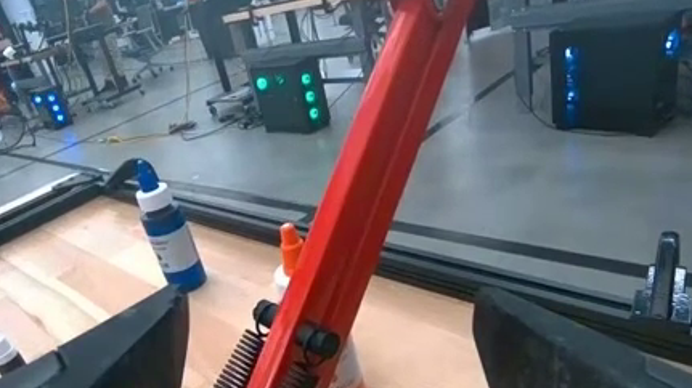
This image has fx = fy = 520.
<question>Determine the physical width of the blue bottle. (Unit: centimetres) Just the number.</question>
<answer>3.3</answer>
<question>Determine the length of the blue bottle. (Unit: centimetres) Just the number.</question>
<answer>11.8</answer>
